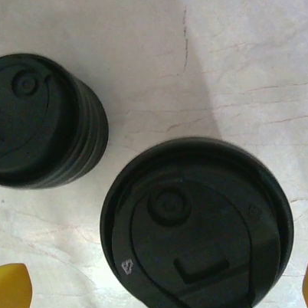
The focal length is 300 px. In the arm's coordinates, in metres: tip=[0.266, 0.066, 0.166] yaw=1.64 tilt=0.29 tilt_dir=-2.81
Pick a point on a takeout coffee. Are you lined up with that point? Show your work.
Takeout coffee: at (195, 229)
Spot straight below the gripper: (171, 232)
Error right in the picture ≈ 0.010 m
Error up in the picture ≈ 0.002 m
Picture right, in the arm's axes = (cos(yaw), sin(yaw)) = (cos(1.64), sin(1.64)) = (-0.069, 0.998)
Picture up, in the arm's axes = (-sin(yaw), cos(yaw)) = (-0.998, -0.069)
Move = error right · picture right + error up · picture up = 0.010 · (-0.069, 0.998) + 0.002 · (-0.998, -0.069) = (-0.003, 0.010) m
Target = tip + move = (0.266, 0.066) + (-0.003, 0.010) = (0.263, 0.076) m
Distance to move = √((-0.003)² + 0.010²) = 0.010 m
Lined up (within 0.02 m)? 0.010 < 0.02, so yes
